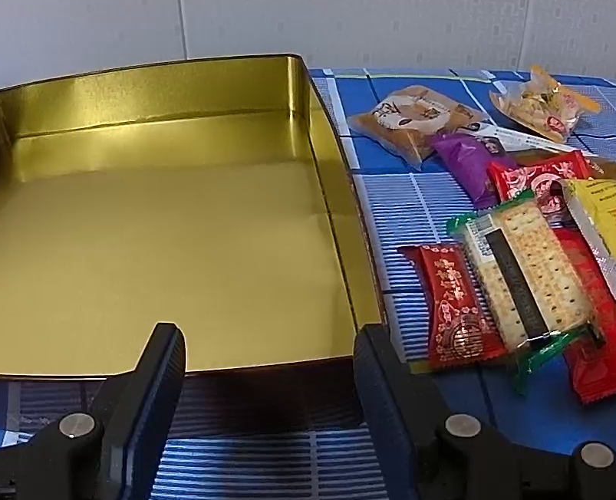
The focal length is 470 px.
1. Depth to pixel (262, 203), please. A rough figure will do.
29 centimeters
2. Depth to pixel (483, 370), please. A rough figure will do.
20 centimeters
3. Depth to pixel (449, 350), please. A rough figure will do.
20 centimeters
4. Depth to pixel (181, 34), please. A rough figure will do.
44 centimeters
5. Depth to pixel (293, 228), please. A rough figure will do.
27 centimeters
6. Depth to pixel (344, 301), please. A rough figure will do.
23 centimeters
